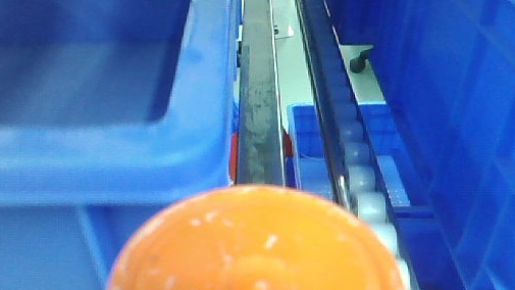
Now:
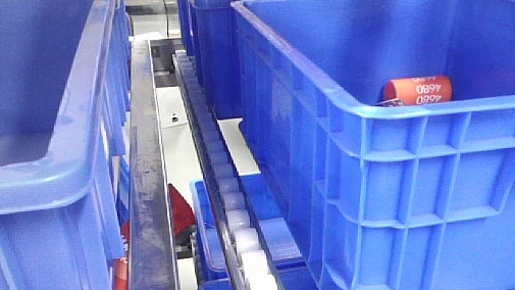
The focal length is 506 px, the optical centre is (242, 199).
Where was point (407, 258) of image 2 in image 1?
out of view
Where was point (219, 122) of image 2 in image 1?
[341, 47]
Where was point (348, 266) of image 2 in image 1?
out of view
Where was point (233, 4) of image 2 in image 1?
out of view
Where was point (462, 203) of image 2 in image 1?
out of view
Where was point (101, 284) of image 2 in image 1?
hidden
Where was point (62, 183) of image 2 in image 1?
[185, 168]
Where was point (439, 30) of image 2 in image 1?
out of view
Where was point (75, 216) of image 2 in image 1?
hidden
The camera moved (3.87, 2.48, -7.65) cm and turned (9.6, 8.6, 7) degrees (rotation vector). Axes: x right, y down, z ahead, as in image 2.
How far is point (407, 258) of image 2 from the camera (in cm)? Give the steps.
Same point in image 1: out of view, so can't triangulate
Depth: about 33.9 cm
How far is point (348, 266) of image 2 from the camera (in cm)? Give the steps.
Same point in image 1: out of view, so can't triangulate
Depth: about 34.5 cm
